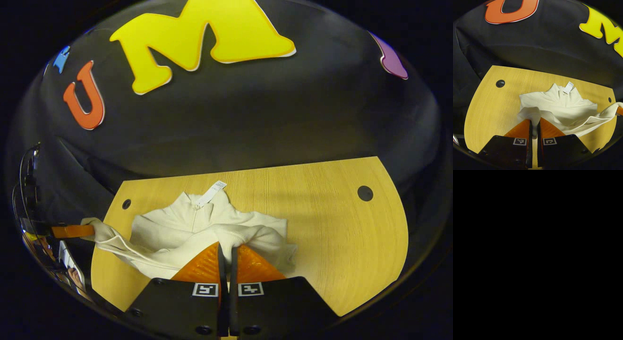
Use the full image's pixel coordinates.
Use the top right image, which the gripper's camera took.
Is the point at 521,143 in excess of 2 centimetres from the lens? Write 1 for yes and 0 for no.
1
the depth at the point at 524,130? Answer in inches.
Roughly 3 inches from the viewpoint.
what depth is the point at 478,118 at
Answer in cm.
About 26 centimetres.
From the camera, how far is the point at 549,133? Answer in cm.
About 7 centimetres.
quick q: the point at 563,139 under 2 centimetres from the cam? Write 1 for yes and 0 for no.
0
